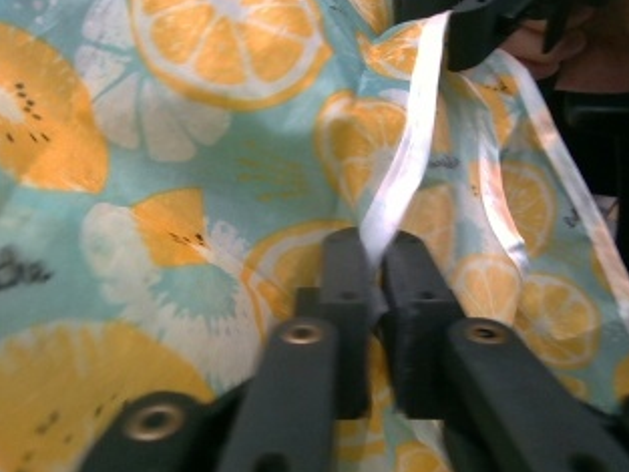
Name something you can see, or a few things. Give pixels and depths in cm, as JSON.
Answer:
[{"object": "white strap", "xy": [410, 147], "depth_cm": 12.0}]

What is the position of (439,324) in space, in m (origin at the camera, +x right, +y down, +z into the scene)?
(0.022, 0.016, 0.077)

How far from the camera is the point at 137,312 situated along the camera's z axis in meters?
0.103

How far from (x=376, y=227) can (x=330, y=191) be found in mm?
26

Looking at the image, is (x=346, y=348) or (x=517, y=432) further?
(x=346, y=348)

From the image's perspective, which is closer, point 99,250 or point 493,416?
point 493,416

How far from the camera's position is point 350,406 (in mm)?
78

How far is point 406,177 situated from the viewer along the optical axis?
117 mm

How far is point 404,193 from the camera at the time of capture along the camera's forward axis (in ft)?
0.382

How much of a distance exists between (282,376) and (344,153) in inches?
3.31

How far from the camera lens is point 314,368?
6.4 cm

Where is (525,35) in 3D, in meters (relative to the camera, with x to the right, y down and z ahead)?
(0.104, -0.099, 0.210)

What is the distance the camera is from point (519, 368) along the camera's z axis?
6.0cm

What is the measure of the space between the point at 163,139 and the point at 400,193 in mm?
68

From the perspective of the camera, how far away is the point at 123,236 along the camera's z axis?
110 mm

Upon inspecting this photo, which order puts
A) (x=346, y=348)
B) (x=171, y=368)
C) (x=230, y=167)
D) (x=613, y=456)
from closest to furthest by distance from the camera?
(x=613, y=456)
(x=346, y=348)
(x=171, y=368)
(x=230, y=167)

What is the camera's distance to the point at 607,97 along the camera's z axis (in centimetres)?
33.3

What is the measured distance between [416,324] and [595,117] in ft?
1.139
